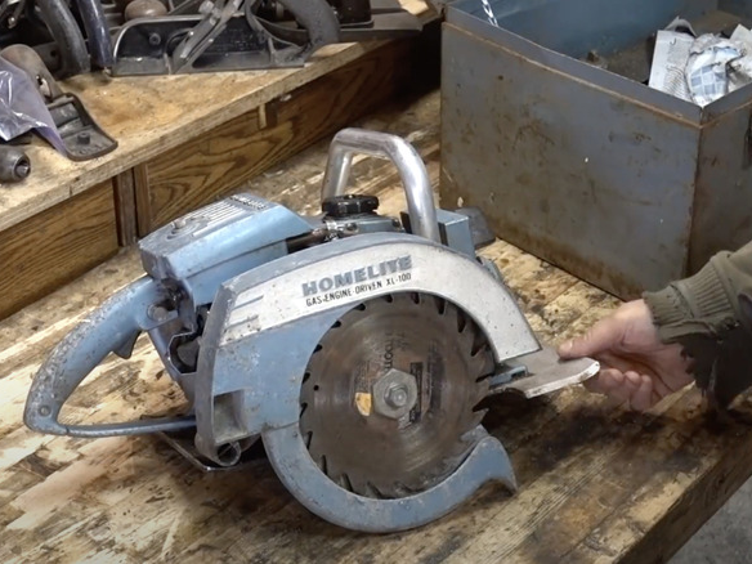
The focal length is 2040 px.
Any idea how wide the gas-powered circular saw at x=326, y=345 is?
0.31 m
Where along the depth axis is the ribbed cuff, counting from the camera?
1.79 m
